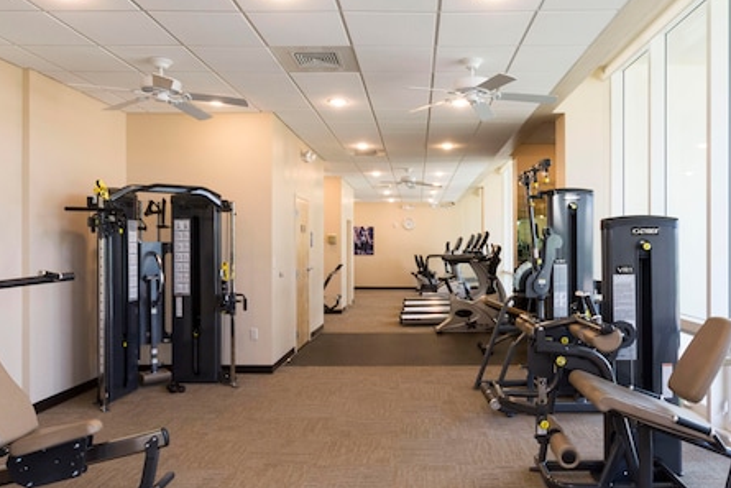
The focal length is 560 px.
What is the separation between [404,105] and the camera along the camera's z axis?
19.2 feet

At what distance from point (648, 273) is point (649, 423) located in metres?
1.29

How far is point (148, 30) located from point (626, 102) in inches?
180

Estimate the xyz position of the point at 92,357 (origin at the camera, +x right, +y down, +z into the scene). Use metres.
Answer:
(-2.68, 1.12, 5.81)

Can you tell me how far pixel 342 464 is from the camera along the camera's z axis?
3592mm

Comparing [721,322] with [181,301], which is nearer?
[721,322]

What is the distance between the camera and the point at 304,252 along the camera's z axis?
7992mm

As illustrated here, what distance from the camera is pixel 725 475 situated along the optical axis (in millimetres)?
3184

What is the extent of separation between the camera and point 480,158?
9348 millimetres

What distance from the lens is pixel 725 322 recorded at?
2713mm

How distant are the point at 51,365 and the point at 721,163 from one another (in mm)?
5733

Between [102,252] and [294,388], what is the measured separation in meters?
2.15

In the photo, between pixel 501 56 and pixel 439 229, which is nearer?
pixel 501 56

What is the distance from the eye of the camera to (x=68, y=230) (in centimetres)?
546

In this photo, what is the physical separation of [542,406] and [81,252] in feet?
15.1

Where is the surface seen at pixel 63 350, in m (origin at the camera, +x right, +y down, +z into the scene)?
(-2.74, 0.97, 5.38)

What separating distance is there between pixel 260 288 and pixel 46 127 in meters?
2.52

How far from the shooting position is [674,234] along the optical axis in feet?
11.5

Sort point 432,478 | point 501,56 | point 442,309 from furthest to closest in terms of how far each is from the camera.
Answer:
point 442,309, point 501,56, point 432,478

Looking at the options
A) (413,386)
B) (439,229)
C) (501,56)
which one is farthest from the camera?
(439,229)

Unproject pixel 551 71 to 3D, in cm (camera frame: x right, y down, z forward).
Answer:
(161, -149, 466)

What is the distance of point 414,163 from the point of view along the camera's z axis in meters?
10.00

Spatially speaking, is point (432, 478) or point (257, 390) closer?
point (432, 478)
